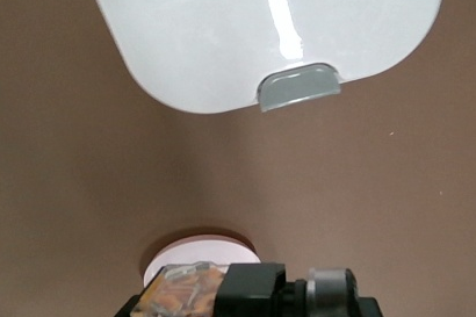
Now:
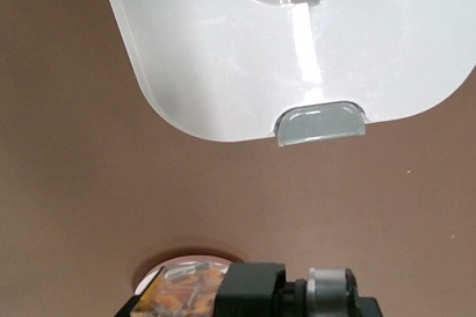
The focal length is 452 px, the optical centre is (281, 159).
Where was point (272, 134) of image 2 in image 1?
[255, 101]
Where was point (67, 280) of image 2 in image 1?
[78, 273]
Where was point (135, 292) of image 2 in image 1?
[142, 281]
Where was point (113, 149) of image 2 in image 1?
[108, 139]
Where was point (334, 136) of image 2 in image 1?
[312, 97]
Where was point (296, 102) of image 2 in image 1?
[274, 68]
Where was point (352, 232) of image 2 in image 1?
[344, 199]
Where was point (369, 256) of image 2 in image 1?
[363, 220]
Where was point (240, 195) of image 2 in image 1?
[234, 172]
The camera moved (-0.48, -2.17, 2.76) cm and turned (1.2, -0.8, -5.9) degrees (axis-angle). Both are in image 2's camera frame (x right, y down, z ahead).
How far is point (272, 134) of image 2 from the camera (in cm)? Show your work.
Same point in image 1: (255, 101)
Lens distortion: small
Corrected for the turn = (255, 101) rotated by (-1.2, 0.8, 5.9) degrees = (267, 109)
Parallax in y = 109 − 134 = -25 px
Pixels from centre = 109 − 159 = -50 px
Depth = (focal length × move down − pixels from centre × move ahead) ÷ parallax = (452 × (-2.17) − (-50) × 2.76) ÷ (-25) = (-980.84 − (-138)) ÷ (-25) = -842.84 ÷ (-25) = 33.7 cm
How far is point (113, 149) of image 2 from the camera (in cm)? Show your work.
Same point in image 1: (108, 139)
Lens distortion: small
Corrected for the turn = (108, 139) rotated by (-1.2, 0.8, 5.9) degrees = (118, 131)
Parallax in y = 131 − 149 = -18 px
Pixels from centre = 131 − 159 = -28 px
Depth = (focal length × move down − pixels from centre × move ahead) ÷ parallax = (452 × (-2.17) − (-28) × 2.76) ÷ (-18) = (-980.84 − (-77.28)) ÷ (-18) = -903.56 ÷ (-18) = 50.2 cm
